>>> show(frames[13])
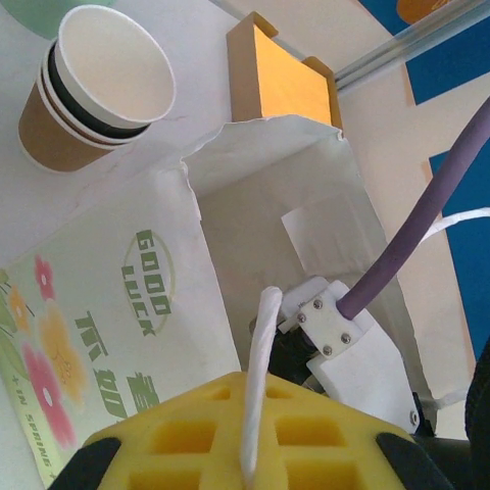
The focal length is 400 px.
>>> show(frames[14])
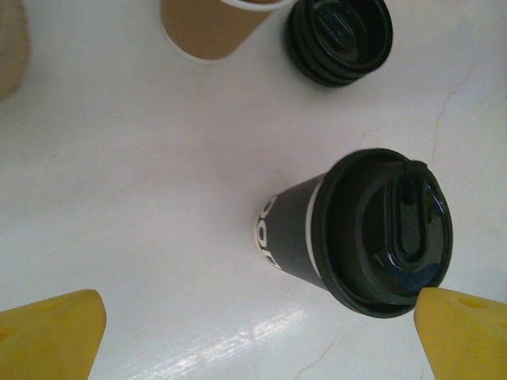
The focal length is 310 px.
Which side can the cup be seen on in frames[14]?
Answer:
Right.
